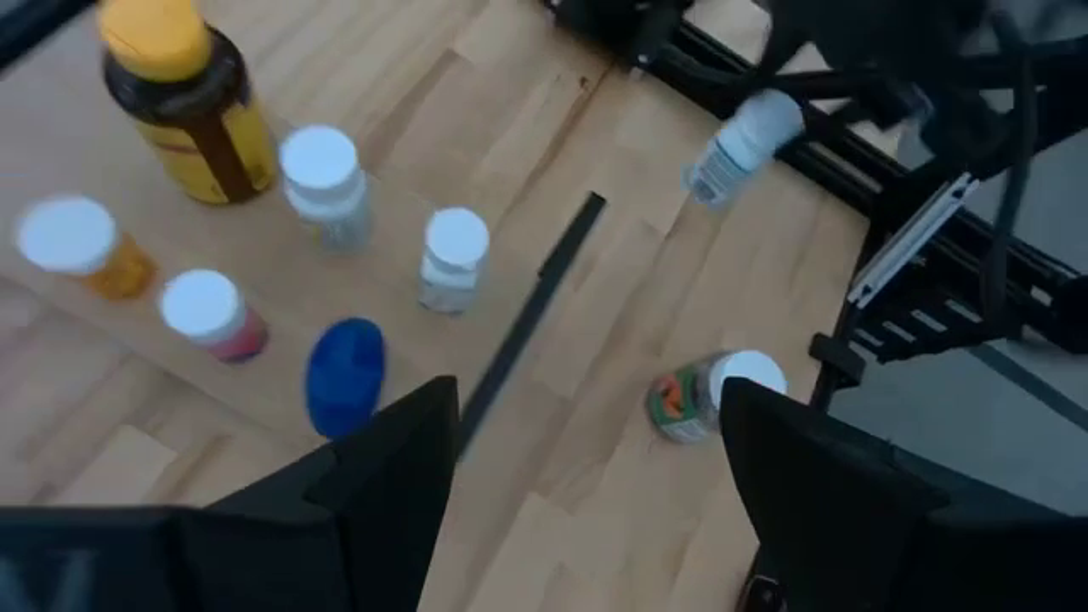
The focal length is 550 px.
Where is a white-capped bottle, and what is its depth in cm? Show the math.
Pixel: (318, 158)
Edges: (286, 193), (365, 182)
Span in the image = √((365 − 286)² + (193 − 182)²) = 80 px
True span ≈ 4.7 cm
Depth = focal length × true span / span in the image = 550 × 4.7 / 80 = 32.3 cm
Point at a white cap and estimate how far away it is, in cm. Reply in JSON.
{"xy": [65, 235], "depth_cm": 30.3}
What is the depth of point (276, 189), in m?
0.41
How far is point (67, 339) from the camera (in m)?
0.39
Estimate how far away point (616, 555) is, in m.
0.44
